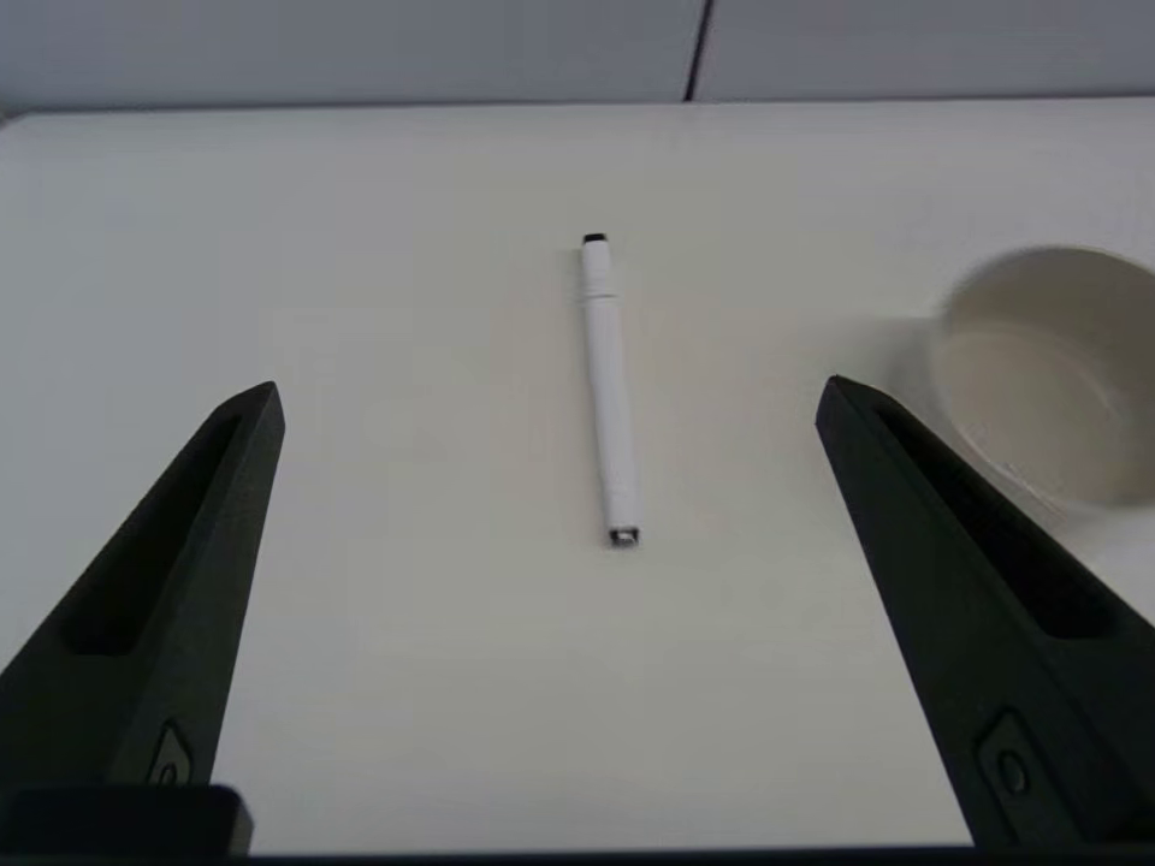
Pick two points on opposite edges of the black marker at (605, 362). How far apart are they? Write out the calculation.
Real size ≈ 15.3 cm
Endpoints: (592, 233), (624, 546)
Apparent size = √((624 - 592)² + (546 - 233)²) = 315 px
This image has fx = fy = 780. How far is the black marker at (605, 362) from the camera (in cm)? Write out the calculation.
Depth = focal length · real size / apparent size = 780 · 15.3 / 315 = 37.9 cm
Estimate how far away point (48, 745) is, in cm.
6.5
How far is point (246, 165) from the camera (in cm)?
42.6
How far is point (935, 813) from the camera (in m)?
0.296
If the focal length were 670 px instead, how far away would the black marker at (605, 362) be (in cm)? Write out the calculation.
Depth = focal length · real size / apparent size = 670 · 15.3 / 315 = 32.5 cm
